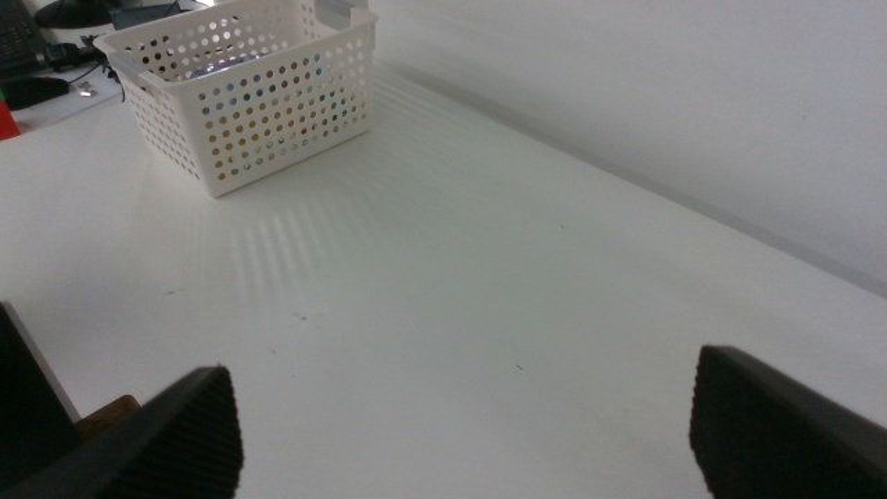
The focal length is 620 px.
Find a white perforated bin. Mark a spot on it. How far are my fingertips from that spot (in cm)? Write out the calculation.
Where the fingertips would meet: pixel (472, 421), depth ~ 11.9 cm
White perforated bin: pixel (241, 119), depth ~ 66.9 cm
Ahead = object depth - fingertip depth = 66.9 - 11.9 = 55.0 cm
Right of the fingertips ~ -21.2 cm
Down from the fingertips ~ -17.3 cm
Distance = sqrt(ahead**2 + right**2 + down**2) = sqrt(55.0**2 + (-21.2)**2 + (-17.3)**2) = 61.4 cm
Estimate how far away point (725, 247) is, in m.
0.642
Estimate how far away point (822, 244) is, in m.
0.655
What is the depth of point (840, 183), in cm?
61.5
